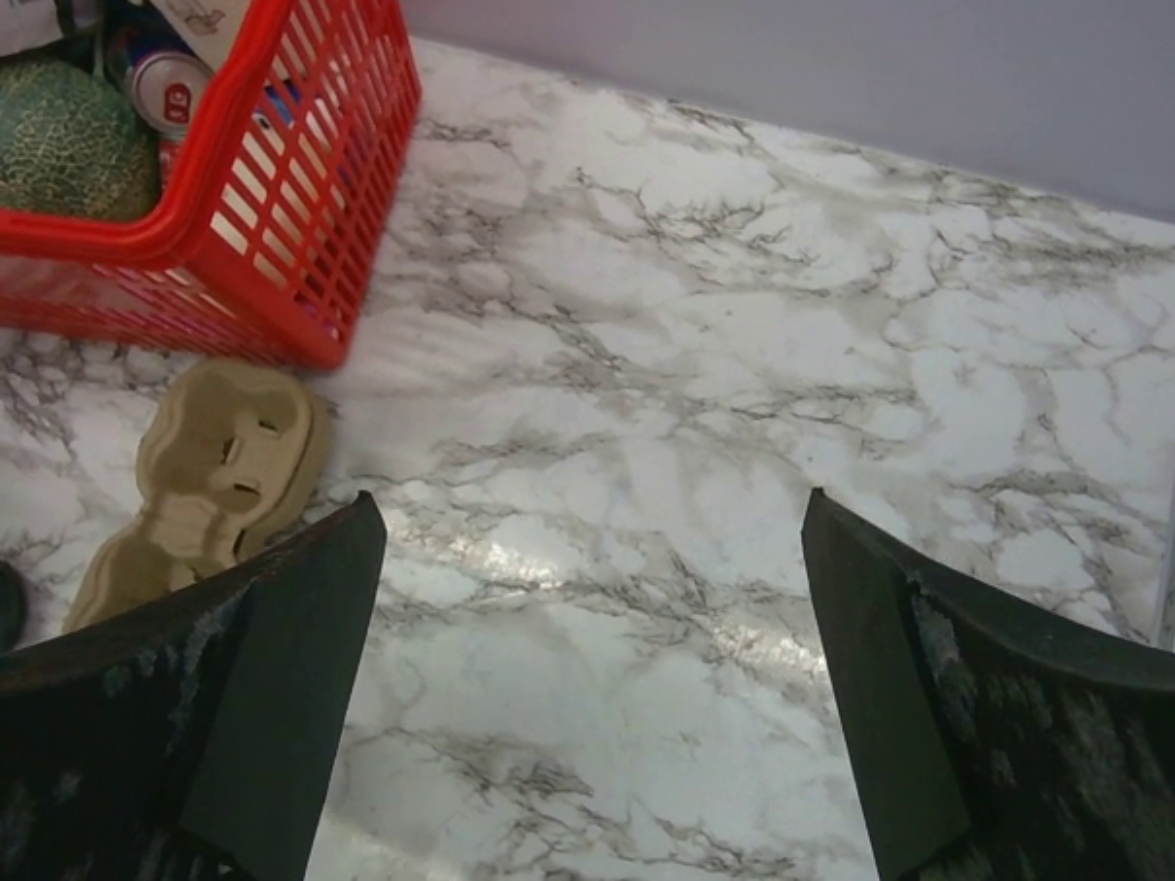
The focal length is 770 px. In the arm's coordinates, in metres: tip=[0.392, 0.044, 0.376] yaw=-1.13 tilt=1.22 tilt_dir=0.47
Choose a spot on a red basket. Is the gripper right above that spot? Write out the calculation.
Red basket: pixel (251, 259)
Spot straight below the gripper: (652, 642)
Offset right in the picture ≈ -0.205 m
Offset up in the picture ≈ 0.189 m
Picture right, in the arm's axes = (cos(yaw), sin(yaw)) = (cos(-1.13), sin(-1.13)) = (0.427, -0.904)
Picture up, in the arm's axes = (-sin(yaw), cos(yaw)) = (0.904, 0.427)
Move = offset right × picture right + offset up × picture up = -0.205 × (0.427, -0.904) + 0.189 × (0.904, 0.427) = (0.083, 0.266) m
Target = tip + move = (0.392, 0.044) + (0.083, 0.266) = (0.475, 0.310) m
Distance to move = √(0.083² + 0.266²) = 0.279 m
Lined up (within 0.02 m)? 0.279 ≥ 0.02, so no
